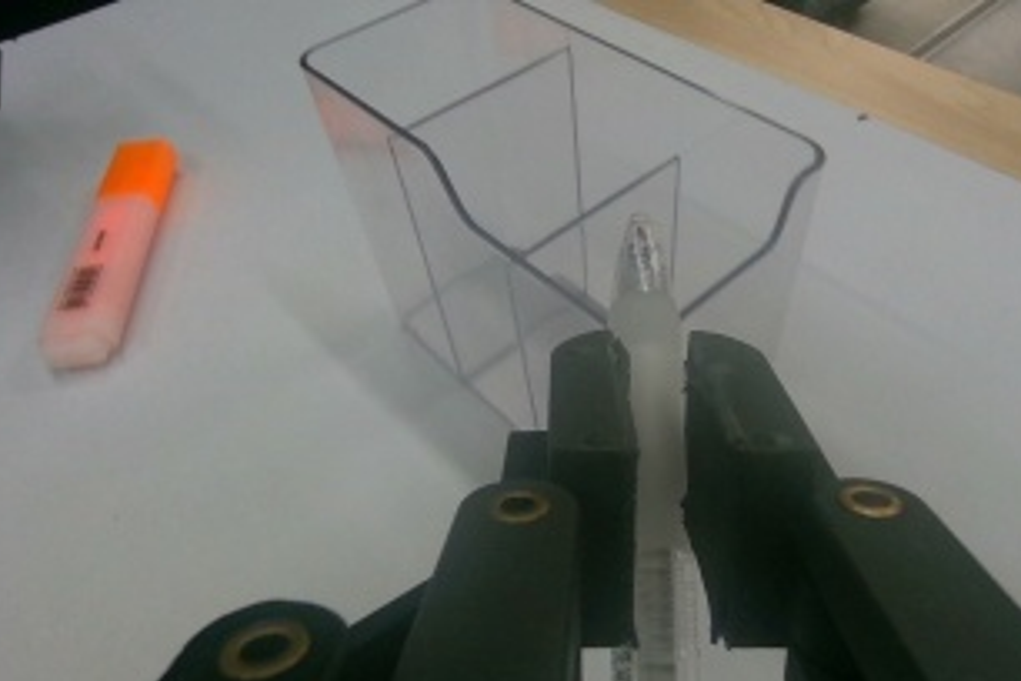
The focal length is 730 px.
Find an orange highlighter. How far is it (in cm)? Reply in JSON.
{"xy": [81, 335], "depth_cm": 25.4}
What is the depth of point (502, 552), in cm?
6.7
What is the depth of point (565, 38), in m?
0.20
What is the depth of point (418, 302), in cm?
23.5
